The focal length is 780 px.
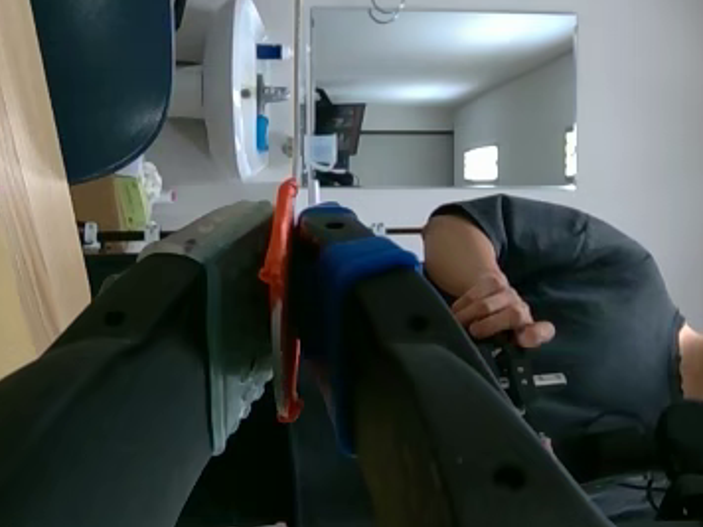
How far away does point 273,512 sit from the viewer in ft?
3.252

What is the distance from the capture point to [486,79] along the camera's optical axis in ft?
9.954

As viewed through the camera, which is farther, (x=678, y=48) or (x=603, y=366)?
(x=678, y=48)

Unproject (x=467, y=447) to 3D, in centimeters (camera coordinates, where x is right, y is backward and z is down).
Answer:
(1.1, -7.1, 1.7)

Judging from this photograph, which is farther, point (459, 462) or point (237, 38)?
point (237, 38)

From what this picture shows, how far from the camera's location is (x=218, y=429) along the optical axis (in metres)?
0.110

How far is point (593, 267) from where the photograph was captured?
45.50 inches

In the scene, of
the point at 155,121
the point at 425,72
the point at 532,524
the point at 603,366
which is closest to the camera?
the point at 532,524

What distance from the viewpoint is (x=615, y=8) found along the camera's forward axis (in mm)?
2642

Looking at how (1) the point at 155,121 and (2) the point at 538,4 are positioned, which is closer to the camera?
(1) the point at 155,121

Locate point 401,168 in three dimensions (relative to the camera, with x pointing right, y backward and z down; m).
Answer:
(0.205, -3.134, -0.387)

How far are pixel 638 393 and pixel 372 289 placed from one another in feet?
3.673

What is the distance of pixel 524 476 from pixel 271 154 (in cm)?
262.1

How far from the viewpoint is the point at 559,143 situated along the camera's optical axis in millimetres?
2782

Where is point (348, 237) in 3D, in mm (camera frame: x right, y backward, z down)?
(0, -113, -4)

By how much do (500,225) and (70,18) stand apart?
73.8 cm

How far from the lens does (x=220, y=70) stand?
2299 mm

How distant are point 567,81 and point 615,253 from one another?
1724mm

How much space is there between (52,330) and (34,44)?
197 millimetres

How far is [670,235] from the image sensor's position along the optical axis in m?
2.722

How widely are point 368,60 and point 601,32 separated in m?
0.847

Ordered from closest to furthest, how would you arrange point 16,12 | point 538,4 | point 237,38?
point 16,12, point 237,38, point 538,4

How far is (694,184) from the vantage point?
2.703 metres
